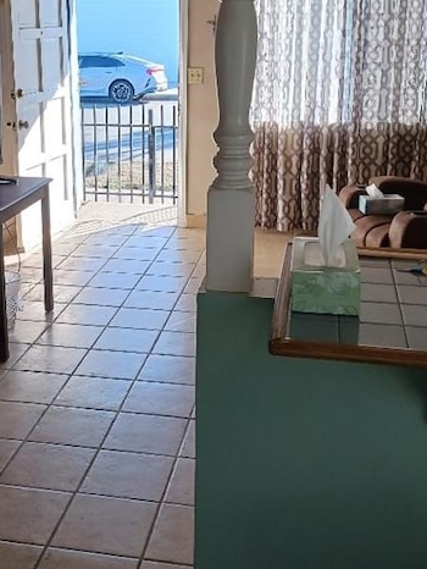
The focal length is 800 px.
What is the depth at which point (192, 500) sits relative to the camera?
2.77 meters

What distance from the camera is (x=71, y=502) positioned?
8.95 ft

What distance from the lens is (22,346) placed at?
12.9 feet

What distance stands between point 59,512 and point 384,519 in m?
1.29

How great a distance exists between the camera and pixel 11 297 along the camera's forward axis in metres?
4.24

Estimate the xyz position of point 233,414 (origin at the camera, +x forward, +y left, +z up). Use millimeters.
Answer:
(1738, -41, -274)

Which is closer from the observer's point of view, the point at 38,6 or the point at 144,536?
the point at 144,536

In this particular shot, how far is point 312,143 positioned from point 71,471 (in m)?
3.56

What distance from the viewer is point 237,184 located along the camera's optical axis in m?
1.68

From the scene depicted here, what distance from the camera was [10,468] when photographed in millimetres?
2904

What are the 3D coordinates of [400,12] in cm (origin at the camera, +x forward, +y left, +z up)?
(546, -128, 185)

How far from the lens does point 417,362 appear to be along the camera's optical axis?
1510 mm

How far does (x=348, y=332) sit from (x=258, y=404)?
0.89 ft

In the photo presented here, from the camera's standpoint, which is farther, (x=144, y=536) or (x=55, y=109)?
(x=55, y=109)

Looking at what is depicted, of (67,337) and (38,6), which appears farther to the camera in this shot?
(38,6)

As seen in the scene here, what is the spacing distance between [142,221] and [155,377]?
287cm

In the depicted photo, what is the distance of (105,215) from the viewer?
6.52 metres

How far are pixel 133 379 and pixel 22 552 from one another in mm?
1214

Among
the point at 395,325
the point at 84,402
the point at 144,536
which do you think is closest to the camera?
the point at 395,325

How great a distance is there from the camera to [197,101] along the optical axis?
593 cm

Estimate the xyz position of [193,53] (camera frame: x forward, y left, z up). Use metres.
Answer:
(5.80, 0.15, 1.70)

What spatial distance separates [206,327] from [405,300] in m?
0.43

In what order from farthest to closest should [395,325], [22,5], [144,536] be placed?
[22,5] > [144,536] > [395,325]
